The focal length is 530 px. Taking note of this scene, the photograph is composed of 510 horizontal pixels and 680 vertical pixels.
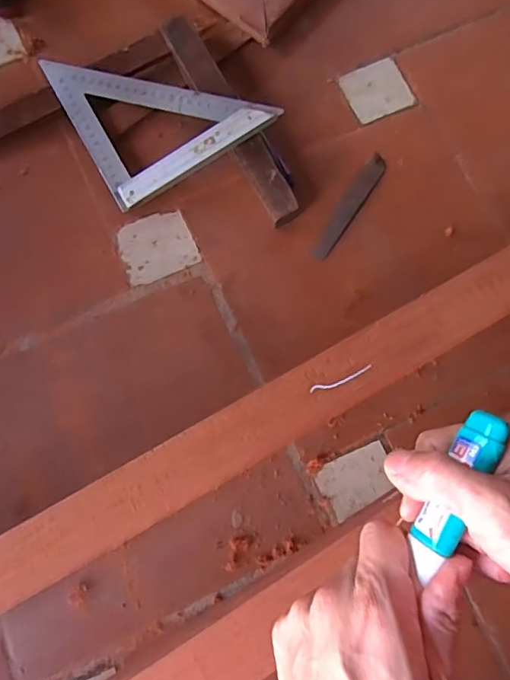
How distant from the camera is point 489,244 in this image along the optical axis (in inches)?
22.58

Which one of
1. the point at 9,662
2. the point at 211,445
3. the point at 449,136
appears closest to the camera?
the point at 211,445

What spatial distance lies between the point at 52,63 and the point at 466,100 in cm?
45.8

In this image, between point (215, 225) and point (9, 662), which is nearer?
point (9, 662)

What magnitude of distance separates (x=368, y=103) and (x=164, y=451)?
44.8 centimetres

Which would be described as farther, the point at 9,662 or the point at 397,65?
the point at 397,65

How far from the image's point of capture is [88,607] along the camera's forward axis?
0.46 meters

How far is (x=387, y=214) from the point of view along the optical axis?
56.8 cm

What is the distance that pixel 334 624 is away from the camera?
25.1 centimetres

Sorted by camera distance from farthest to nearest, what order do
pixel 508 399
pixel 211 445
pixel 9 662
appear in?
pixel 508 399 → pixel 9 662 → pixel 211 445

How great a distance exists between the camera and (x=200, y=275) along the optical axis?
54.5 centimetres

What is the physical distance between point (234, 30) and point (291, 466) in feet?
1.60

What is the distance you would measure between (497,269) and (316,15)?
0.38 meters

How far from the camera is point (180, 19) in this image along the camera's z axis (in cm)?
56.6

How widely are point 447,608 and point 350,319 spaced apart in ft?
1.07

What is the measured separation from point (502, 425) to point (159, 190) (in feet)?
1.38

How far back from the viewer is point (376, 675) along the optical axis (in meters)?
0.23

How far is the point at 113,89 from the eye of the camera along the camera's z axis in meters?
0.56

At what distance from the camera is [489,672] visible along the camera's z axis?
18.35 inches

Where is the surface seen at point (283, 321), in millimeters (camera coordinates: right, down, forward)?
(29, -18, 538)

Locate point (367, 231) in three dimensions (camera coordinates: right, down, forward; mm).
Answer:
(119, -115, 564)

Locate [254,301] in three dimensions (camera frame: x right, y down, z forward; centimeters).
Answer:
(0.0, -3.9, 54.2)
